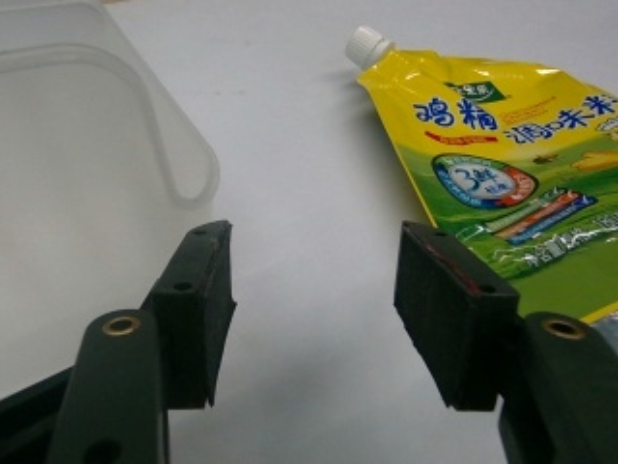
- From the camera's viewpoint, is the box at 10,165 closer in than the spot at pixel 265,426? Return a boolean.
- false
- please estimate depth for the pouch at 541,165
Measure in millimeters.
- Estimated at 187 mm.
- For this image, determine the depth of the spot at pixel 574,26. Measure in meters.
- Around 0.349 m.
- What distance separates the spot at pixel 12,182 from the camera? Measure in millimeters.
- 173 mm, roughly.
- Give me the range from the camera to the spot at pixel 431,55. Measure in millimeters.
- I'd say 261 mm.
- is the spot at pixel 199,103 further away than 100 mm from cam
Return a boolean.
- true
